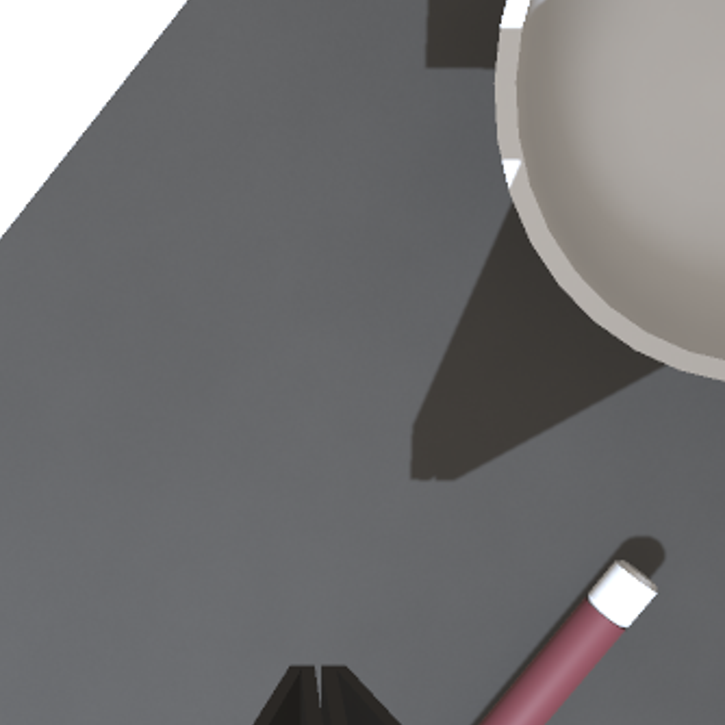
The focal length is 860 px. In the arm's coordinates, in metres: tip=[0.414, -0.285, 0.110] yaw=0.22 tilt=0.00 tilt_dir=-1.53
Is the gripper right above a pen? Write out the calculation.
Pen: pixel (550, 678)
Going straight down, the gripper lands at: (304, 580)
Gap right in the image ~ 0.044 m
Gap up in the image ~ -0.015 m
Image right, in the arm's axes = (cos(yaw), sin(yaw)) = (cos(0.22), sin(0.22)) = (0.976, 0.218)
Image up, in the arm's axes = (-sin(yaw), cos(yaw)) = (-0.218, 0.976)
Move = gap right * image right + gap up * image up = 0.044 * (0.976, 0.218) + (-0.015) * (-0.218, 0.976) = (0.046, -0.005) m
New position = tip + move = (0.414, -0.285) + (0.046, -0.005) = (0.460, -0.290) m
Distance to move = sqrt(0.046**2 + (-0.005)**2) = 0.046 m
Lined up (within 0.02 m)? 0.046 >= 0.02, so no
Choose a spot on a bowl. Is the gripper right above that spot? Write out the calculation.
Bowl: pixel (678, 163)
Going straight down, the gripper lands at: (304, 580)
Gap right in the image ~ 0.060 m
Gap up in the image ~ 0.076 m
Image right, in the arm's axes = (cos(yaw), sin(yaw)) = (cos(0.22), sin(0.22)) = (0.976, 0.218)
Image up, in the arm's axes = (-sin(yaw), cos(yaw)) = (-0.218, 0.976)
Move = gap right * image right + gap up * image up = 0.060 * (0.976, 0.218) + 0.076 * (-0.218, 0.976) = (0.042, 0.087) m
New position = tip + move = (0.414, -0.285) + (0.042, 0.087) = (0.456, -0.198) m
Distance to move = sqrt(0.042**2 + 0.087**2) = 0.097 m
Lined up (within 0.02 m)? 0.097 >= 0.02, so no
